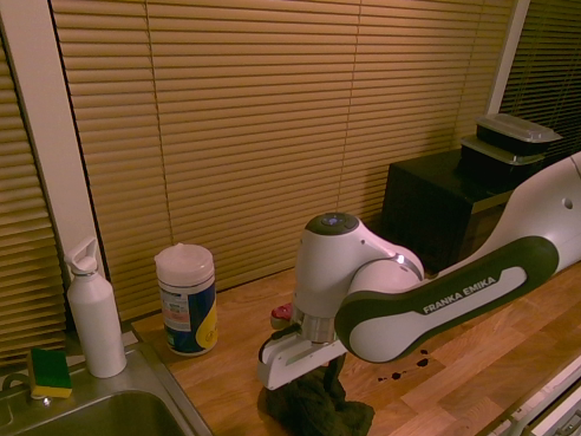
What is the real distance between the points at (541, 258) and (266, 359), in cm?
38.4
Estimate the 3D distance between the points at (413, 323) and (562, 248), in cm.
17.1
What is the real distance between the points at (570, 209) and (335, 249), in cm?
26.3
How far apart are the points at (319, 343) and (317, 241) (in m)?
0.173
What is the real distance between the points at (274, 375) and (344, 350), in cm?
14.0
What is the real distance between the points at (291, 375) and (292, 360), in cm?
2.7
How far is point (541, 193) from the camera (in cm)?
49.8
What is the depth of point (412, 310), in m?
0.523
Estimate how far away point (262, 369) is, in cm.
68.9
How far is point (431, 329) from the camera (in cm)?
53.2
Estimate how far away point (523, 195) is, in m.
0.515
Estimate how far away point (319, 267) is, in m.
0.610
